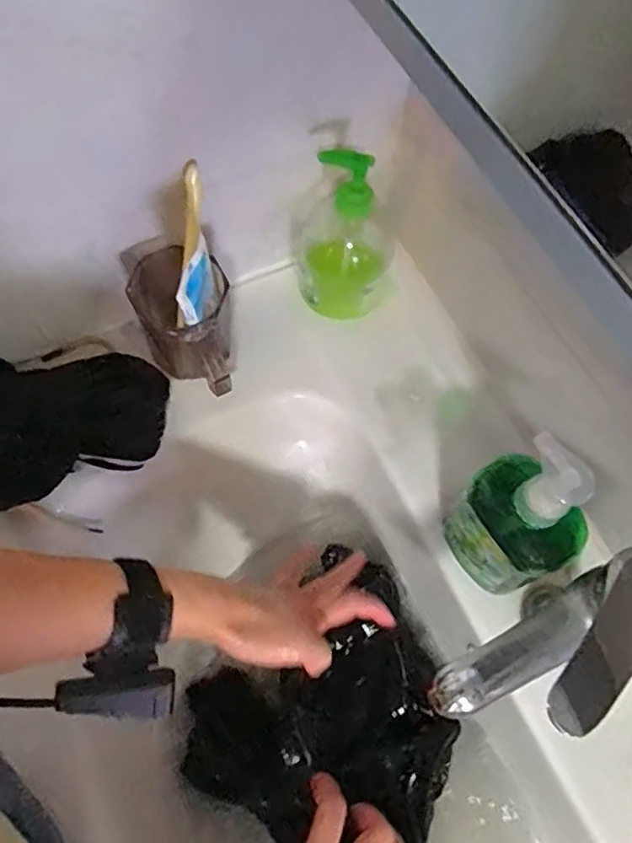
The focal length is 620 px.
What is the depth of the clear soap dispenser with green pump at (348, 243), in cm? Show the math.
Edge pixels: (343, 146), (343, 320)
True size ~ 15.3 cm
Size in pixels = 320 - 146 = 174 px
Distance = focal length * true size / size in pixels = 620 * 15.3 / 174 = 54.5 cm
